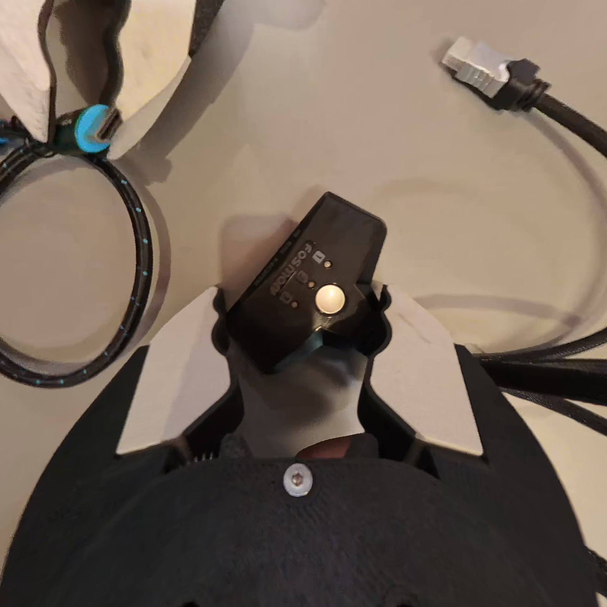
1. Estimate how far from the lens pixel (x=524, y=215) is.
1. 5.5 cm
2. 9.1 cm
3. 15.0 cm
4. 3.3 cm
3
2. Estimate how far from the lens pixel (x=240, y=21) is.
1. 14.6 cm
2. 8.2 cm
1
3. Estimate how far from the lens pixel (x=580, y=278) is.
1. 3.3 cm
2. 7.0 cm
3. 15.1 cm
3
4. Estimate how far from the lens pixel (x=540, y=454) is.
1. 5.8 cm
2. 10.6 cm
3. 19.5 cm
1
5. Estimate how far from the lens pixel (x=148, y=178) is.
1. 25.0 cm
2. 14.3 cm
2
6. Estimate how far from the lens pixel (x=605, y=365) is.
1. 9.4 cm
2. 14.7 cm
1
